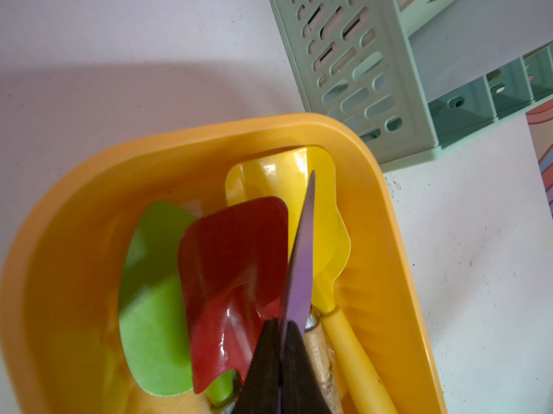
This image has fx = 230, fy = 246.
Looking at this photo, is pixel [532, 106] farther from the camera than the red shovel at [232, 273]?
Yes.

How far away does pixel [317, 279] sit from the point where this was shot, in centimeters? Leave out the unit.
16.6

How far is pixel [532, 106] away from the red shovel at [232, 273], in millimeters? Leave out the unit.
274

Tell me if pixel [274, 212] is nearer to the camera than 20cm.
Yes.

